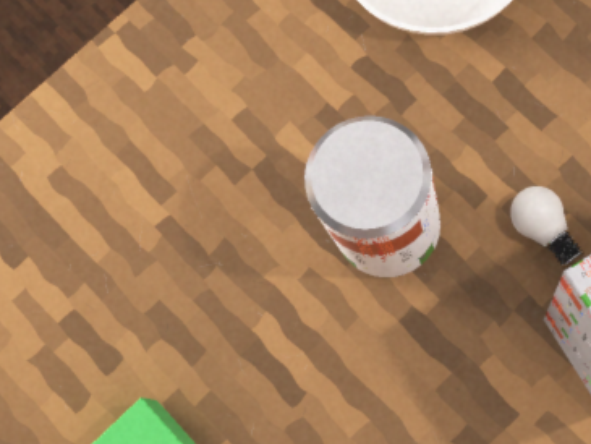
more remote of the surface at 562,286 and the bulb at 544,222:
the bulb at 544,222
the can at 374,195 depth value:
52.1 cm
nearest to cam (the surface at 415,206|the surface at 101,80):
the surface at 415,206
